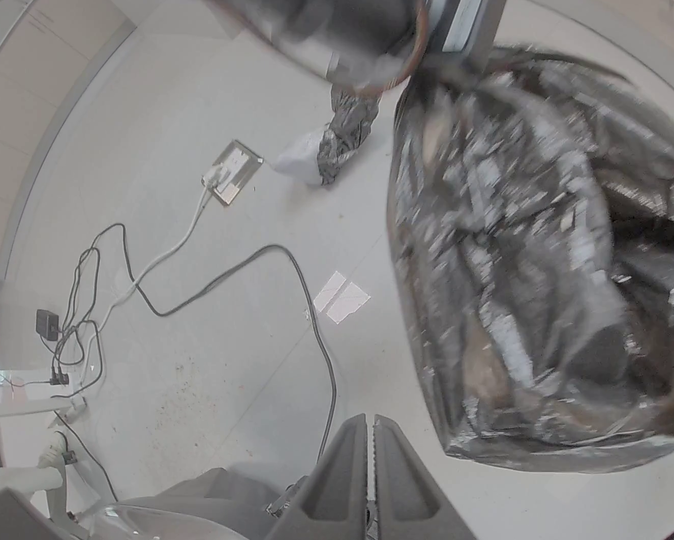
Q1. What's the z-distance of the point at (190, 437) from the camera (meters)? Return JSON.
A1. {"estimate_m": 0.434}

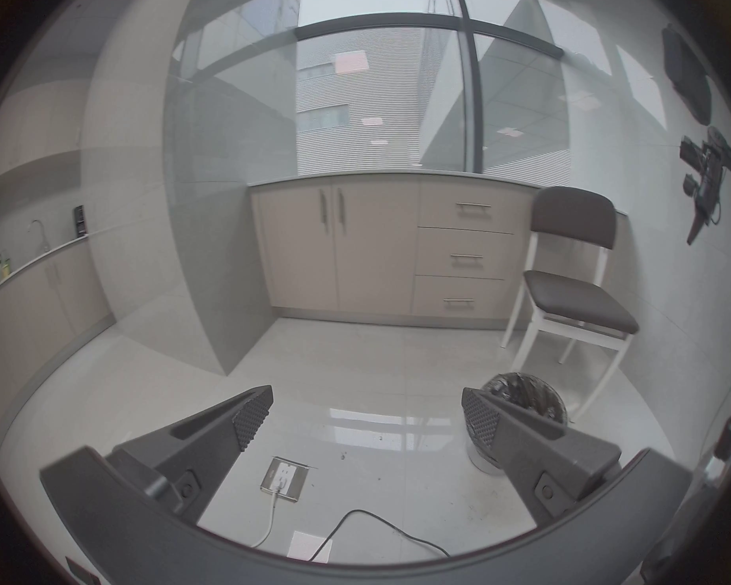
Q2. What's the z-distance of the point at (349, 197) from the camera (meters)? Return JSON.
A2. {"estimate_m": 0.819}

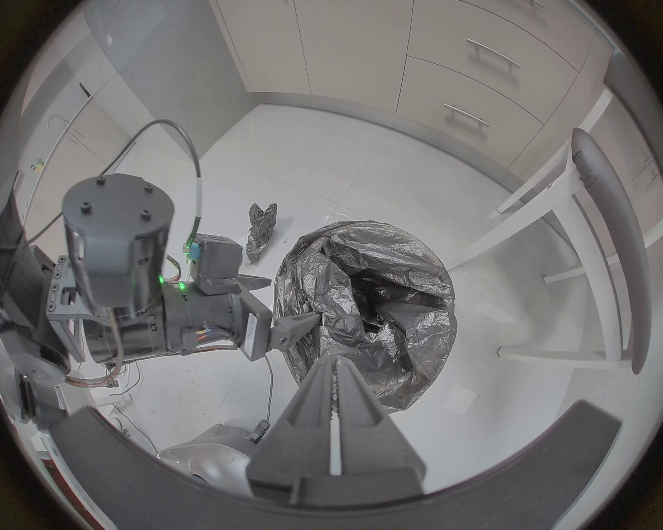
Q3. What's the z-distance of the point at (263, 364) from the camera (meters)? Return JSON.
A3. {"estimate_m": 0.442}

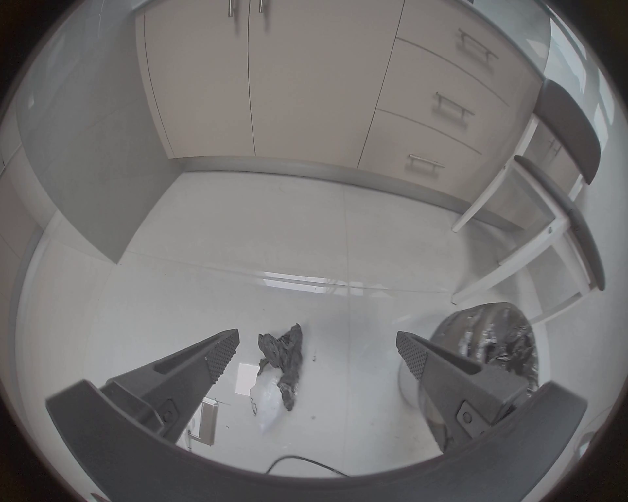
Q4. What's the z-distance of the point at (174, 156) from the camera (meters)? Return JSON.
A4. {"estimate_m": 0.522}

